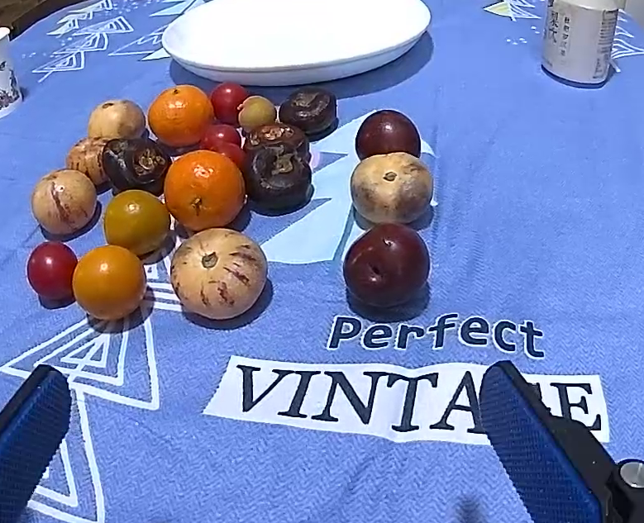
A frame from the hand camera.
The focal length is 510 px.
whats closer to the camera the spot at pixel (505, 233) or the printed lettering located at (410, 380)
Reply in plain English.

Closer: the printed lettering located at (410, 380)

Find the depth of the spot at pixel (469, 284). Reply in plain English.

24.5 centimeters.

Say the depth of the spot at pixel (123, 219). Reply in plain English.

Close to 25.8 centimeters.

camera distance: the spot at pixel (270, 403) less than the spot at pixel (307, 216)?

yes

